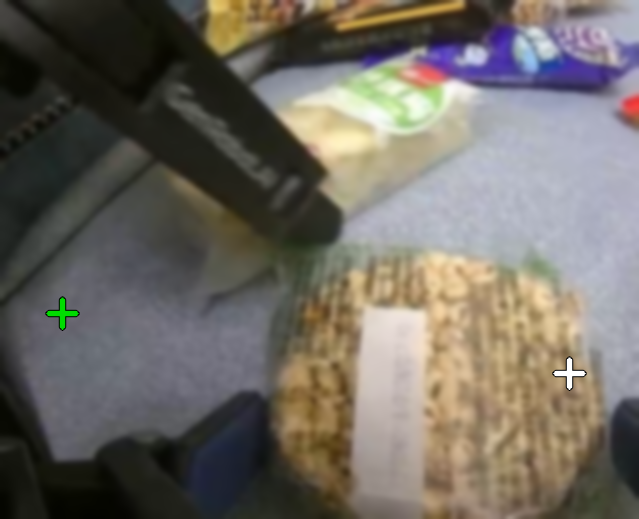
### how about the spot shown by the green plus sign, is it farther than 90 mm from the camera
yes

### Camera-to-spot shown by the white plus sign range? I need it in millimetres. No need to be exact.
126 mm

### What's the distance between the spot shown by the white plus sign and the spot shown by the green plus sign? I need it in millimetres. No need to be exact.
162 mm

